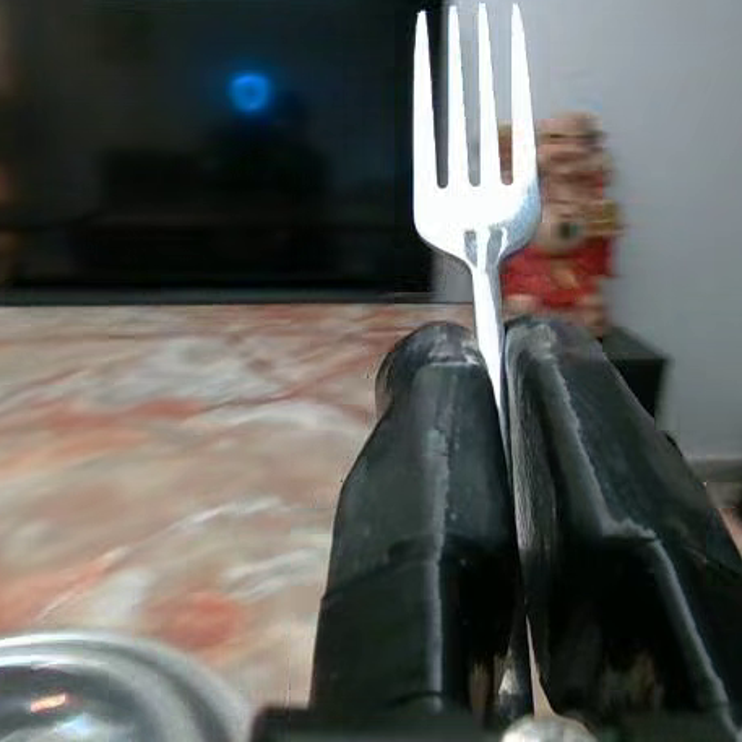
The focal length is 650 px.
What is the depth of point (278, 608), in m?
0.35
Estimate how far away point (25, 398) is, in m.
0.60
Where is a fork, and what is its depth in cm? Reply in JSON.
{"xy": [479, 223], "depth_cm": 11.6}
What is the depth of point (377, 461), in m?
0.07
